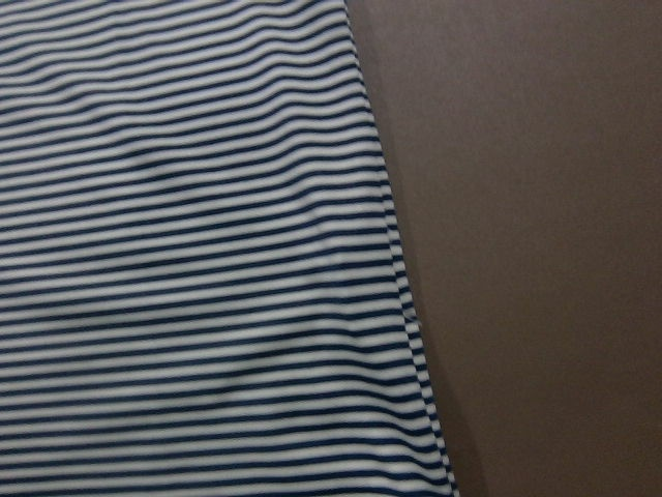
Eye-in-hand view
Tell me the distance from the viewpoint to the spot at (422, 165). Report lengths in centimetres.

19.9 cm.

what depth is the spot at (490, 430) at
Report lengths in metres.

0.187 m.

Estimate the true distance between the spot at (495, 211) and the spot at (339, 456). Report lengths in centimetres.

11.5 cm.

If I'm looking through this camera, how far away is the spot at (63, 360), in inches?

8.2 in.

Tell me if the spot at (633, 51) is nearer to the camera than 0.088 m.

No.

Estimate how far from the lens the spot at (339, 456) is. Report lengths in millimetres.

187 mm.

